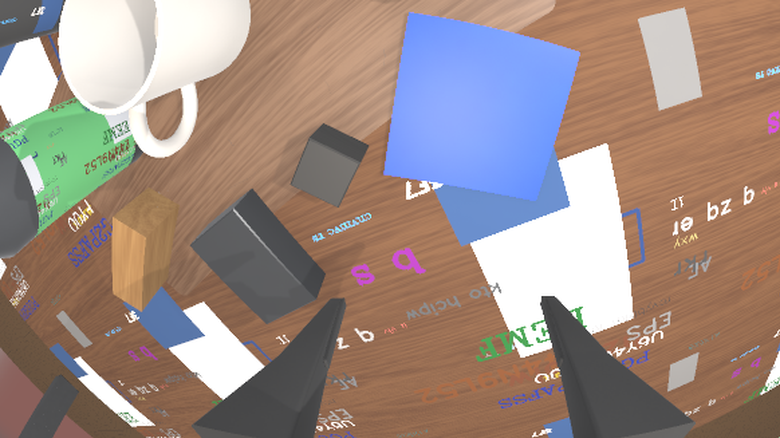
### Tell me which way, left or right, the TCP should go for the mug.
The mug? left.

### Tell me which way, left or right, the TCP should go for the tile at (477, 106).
The tile at (477, 106)? right.

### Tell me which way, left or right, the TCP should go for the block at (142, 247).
The block at (142, 247)? left.

